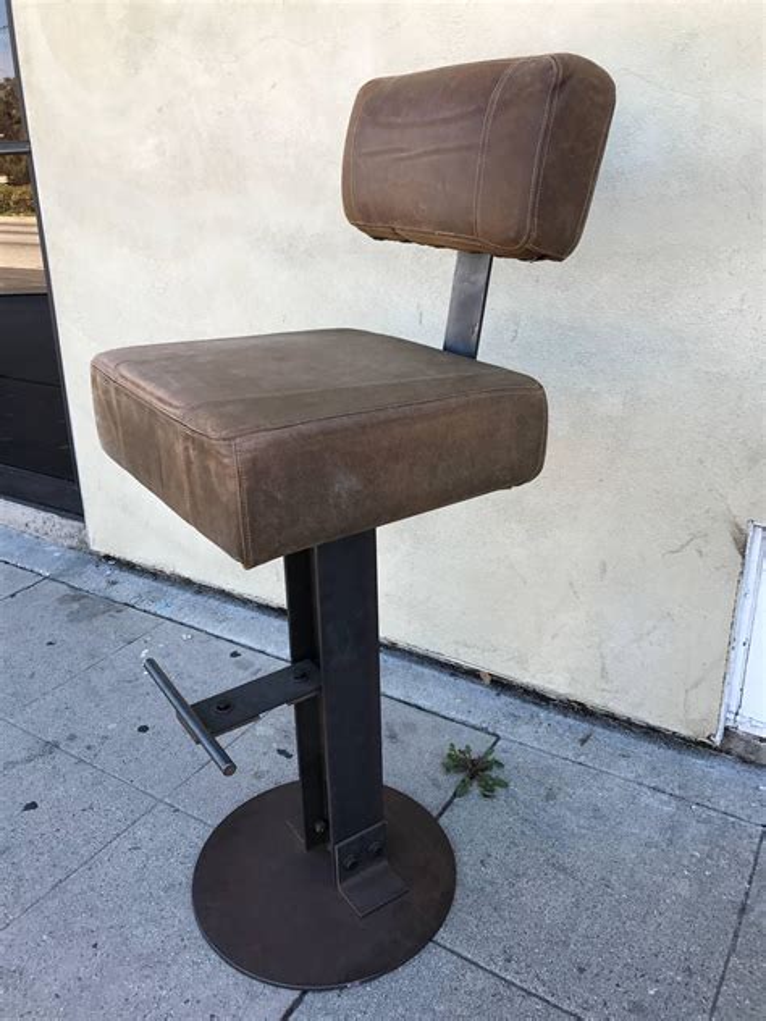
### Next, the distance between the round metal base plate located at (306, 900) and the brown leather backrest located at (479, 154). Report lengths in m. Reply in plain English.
The estimated distance from the brown leather backrest located at (479, 154) to the round metal base plate located at (306, 900) is 1.08 meters.

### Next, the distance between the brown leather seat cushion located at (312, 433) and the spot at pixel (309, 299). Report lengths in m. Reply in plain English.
The estimated distance from the spot at pixel (309, 299) to the brown leather seat cushion located at (312, 433) is 1.05 meters.

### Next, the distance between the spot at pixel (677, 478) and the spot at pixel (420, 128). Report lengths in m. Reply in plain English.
The estimated distance from the spot at pixel (420, 128) to the spot at pixel (677, 478) is 0.74 meters.

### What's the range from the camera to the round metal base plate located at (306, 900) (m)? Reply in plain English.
The distance between the camera and the round metal base plate located at (306, 900) comes out to 1.95 meters.

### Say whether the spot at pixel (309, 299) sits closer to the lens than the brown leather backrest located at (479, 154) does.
No.

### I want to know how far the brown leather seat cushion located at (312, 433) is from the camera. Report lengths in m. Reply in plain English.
Relative to the camera, the brown leather seat cushion located at (312, 433) sits at a depth of 1.50 meters.

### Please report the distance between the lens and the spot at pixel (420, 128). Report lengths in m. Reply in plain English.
The image puts the spot at pixel (420, 128) at a depth of 1.77 meters.

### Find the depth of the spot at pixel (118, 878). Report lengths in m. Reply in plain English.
From the look of it, the spot at pixel (118, 878) is 2.05 meters from the camera.

